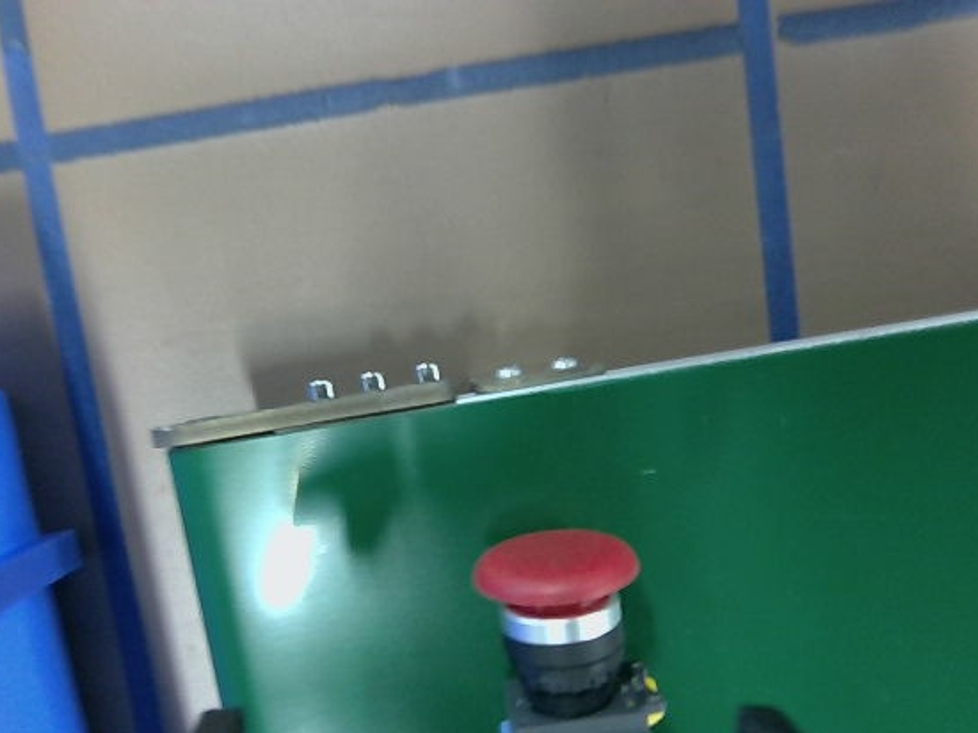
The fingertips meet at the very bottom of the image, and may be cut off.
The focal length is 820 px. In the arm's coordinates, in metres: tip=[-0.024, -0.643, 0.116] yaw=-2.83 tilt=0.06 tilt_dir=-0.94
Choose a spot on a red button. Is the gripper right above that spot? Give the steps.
Red button: at (546, 573)
Where the gripper would land: (487, 629)
Gap right in the picture ≈ 0.015 m
Gap up in the picture ≈ 0.017 m
Picture right, in the arm's axes = (cos(yaw), sin(yaw)) = (cos(-2.83), sin(-2.83)) = (-0.952, -0.307)
Picture up, in the arm's axes = (-sin(yaw), cos(yaw)) = (0.307, -0.952)
Move = gap right × picture right + gap up × picture up = 0.015 × (-0.952, -0.307) + 0.017 × (0.307, -0.952) = (-0.009, -0.021) m
Goal = tip + move = (-0.024, -0.643) + (-0.009, -0.021) = (-0.033, -0.664) m
Length of the move = √((-0.009)² + (-0.021)²) = 0.023 m
Lined up (within 0.02 m)? 0.023 ≥ 0.02, so no
